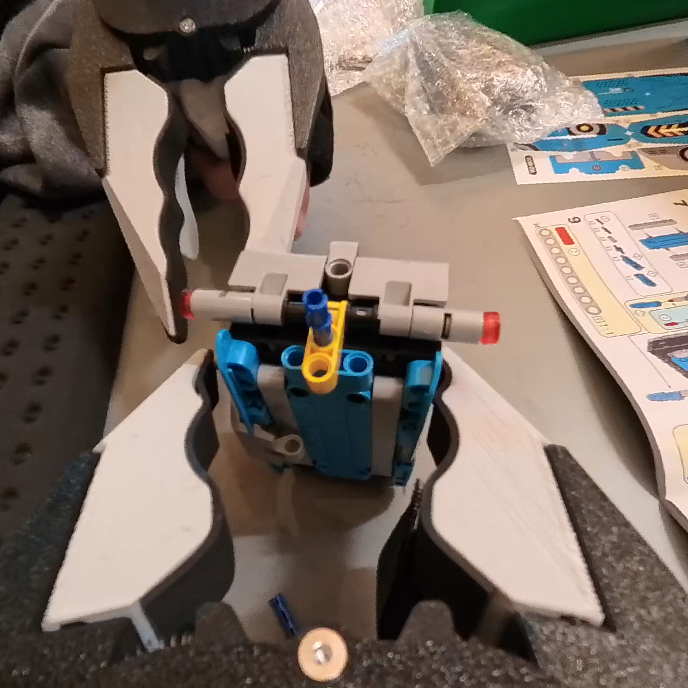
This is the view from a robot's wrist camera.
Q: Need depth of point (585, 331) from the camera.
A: Point (585, 331) sits about 22.1cm away.
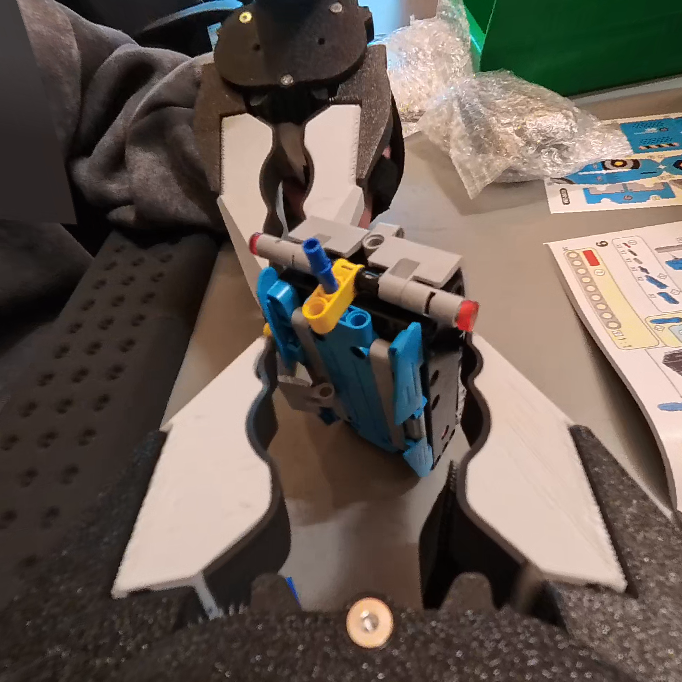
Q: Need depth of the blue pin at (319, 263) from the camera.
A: The blue pin at (319, 263) sits about 10.8cm away.
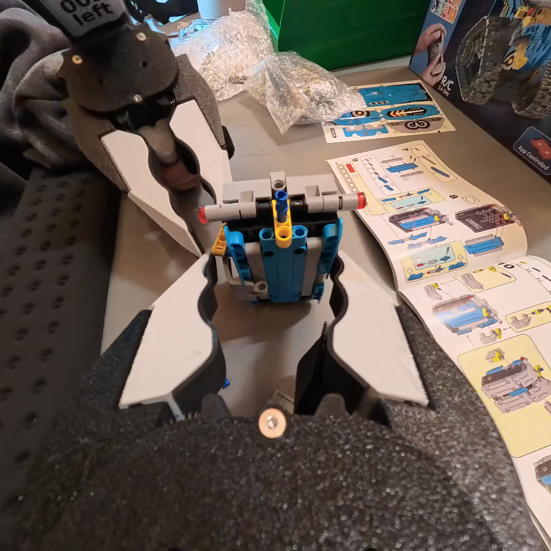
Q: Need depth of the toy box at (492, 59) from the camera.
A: The toy box at (492, 59) sits about 26.5cm away.
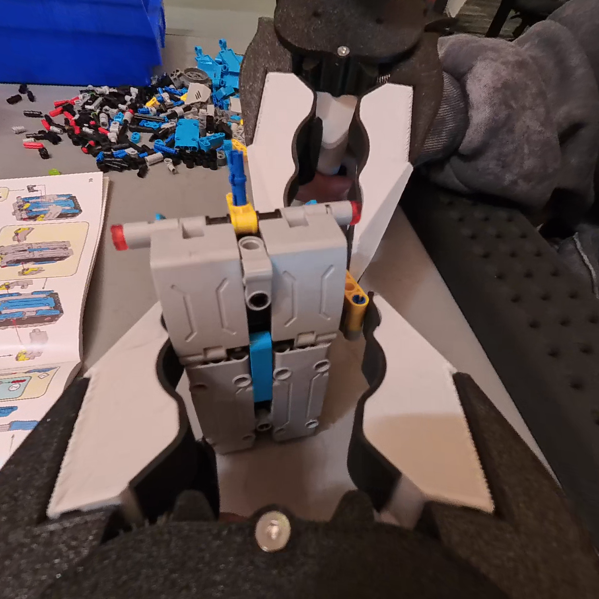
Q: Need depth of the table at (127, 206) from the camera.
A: The table at (127, 206) sits about 26.7cm away.
